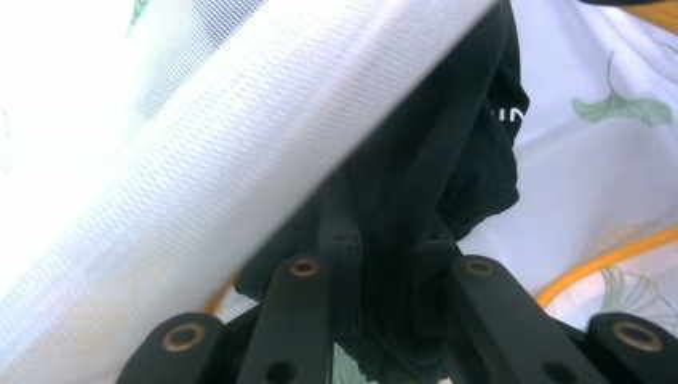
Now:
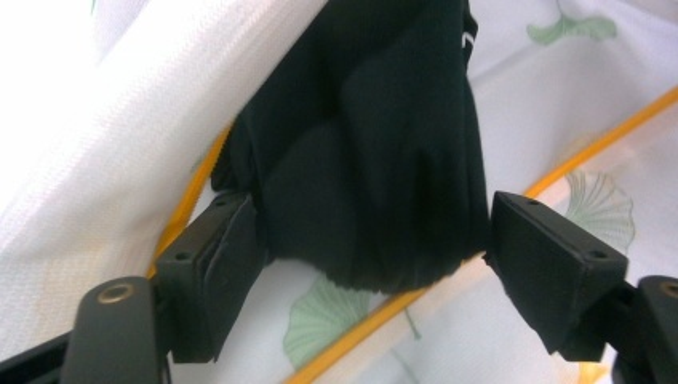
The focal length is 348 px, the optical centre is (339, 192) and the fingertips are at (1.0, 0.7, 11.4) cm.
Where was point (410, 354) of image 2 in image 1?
out of view
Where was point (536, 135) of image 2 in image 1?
[574, 219]
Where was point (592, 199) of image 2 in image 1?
[630, 303]
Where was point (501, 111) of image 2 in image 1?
[541, 187]
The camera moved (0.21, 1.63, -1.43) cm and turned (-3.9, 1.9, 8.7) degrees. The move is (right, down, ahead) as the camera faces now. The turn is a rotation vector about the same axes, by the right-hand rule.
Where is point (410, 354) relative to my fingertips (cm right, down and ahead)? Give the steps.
Same point in image 1: out of view, so can't triangulate
Depth by eye: about 14.5 cm
Right of the camera = (x - centre x) * depth / focal length = (410 - 339) * 14.5 / 348 = 3.0 cm
Down from the camera = (y - centre y) * depth / focal length = (354 - 192) * 14.5 / 348 = 6.8 cm
Offset = (right, down, depth) - fingertips = (3.0, 6.8, 14.5) - (1.0, 0.7, 11.4) = (2.0, 6.1, 3.1) cm
Between the fingers? no
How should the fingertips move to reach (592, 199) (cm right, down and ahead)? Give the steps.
Same point in image 1: (630, 303)
Lens distortion: small
Without the rotation = (630, 303) rotated by (3.9, -1.9, -8.7) degrees = (618, 233)
Parallax in y = 233 - 199 = 34 px
Pixels from centre = 233 - 192 = 41 px
Depth = (focal length * move down - pixels from centre * move ahead) / parallax = (348 * 1.63 - 41 * (-1.43)) / 34 = (567.24 - (-58.63)) / 34 = 625.87 / 34 = 18.4 cm
Right of the camera = (x - centre x) * depth / focal length = (592 - 339) * 18.4 / 348 = 13.4 cm
Down from the camera = (y - centre y) * depth / focal length = (199 - 192) * 18.4 / 348 = 0.4 cm
Offset = (right, down, depth) - fingertips = (13.4, 0.4, 18.4) - (1.0, 0.7, 11.4) = (12.4, -0.3, 7.0) cm
Between the fingers? no
